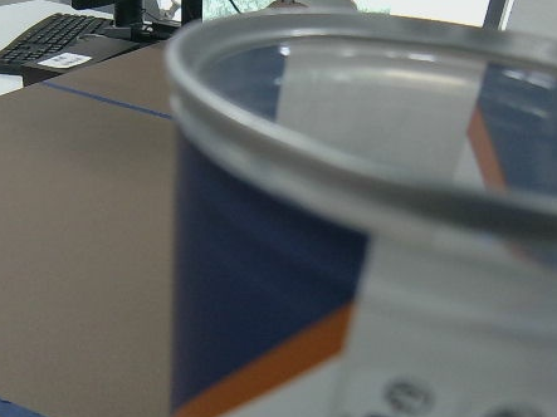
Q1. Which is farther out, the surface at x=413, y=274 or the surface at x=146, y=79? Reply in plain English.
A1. Ranking the surface at x=413, y=274 and the surface at x=146, y=79 by depth, the farther comes out as the surface at x=146, y=79.

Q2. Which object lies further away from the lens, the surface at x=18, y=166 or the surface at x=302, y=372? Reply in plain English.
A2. Comparing the surface at x=302, y=372 and the surface at x=18, y=166, the more distant object is the surface at x=18, y=166.

